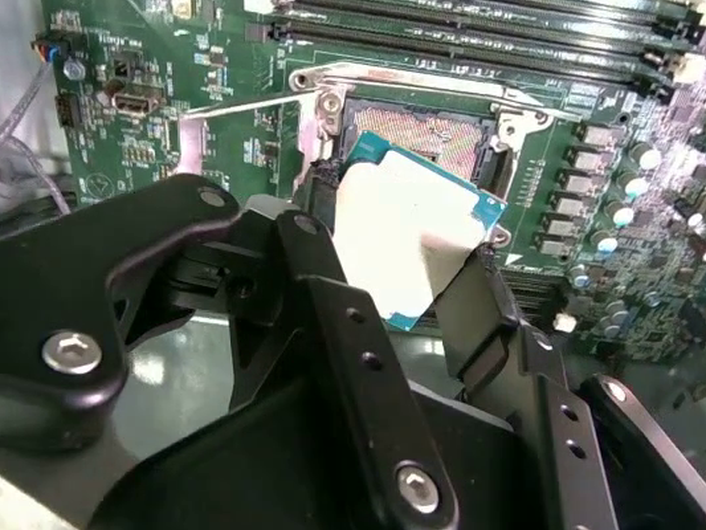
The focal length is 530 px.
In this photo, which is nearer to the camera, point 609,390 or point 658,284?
point 609,390

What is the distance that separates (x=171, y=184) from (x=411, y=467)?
7.0 centimetres

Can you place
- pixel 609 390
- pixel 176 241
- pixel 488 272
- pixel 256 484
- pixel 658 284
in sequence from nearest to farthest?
pixel 256 484, pixel 176 241, pixel 609 390, pixel 488 272, pixel 658 284

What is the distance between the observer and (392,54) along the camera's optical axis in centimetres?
19.0

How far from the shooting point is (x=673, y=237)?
231 mm

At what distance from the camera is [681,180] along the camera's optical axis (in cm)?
21.5

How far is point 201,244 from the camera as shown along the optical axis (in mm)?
99

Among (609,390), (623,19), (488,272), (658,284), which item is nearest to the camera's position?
(609,390)

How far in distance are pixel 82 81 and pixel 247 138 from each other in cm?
6.6

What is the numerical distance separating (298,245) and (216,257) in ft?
0.053

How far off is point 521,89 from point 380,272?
0.097 metres

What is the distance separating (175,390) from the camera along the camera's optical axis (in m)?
0.224

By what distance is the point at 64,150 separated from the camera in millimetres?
234

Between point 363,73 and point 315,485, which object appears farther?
point 363,73

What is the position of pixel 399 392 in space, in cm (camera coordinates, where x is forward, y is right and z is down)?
(7.5, 0.7, 1.8)

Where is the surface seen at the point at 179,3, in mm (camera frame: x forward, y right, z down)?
(185, -62, -93)

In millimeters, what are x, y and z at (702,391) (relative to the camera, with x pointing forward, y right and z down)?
(227, 154, 56)

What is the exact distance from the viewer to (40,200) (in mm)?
250

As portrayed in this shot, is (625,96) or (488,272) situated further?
(625,96)

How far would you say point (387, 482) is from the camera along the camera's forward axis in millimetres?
61

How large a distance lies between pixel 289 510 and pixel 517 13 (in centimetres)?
18.0

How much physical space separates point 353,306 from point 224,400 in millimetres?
154

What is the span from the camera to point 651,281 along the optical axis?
0.245 metres
